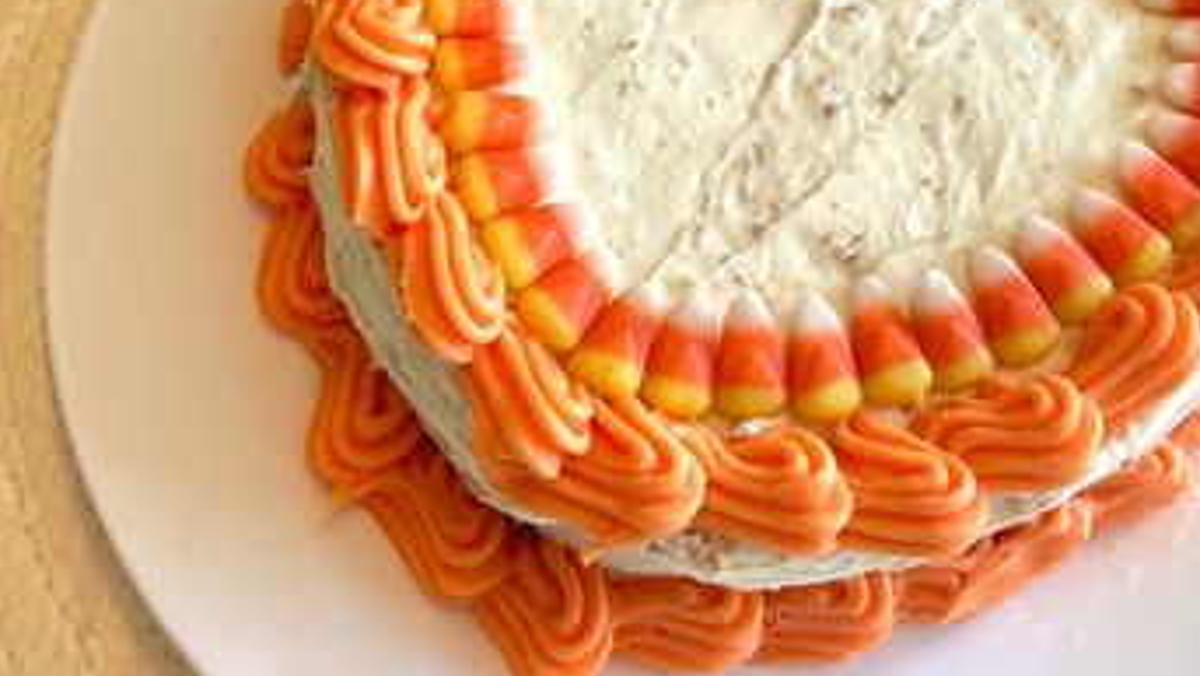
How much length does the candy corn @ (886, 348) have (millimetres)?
roughly 23 mm
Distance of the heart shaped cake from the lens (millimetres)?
roughly 514 mm
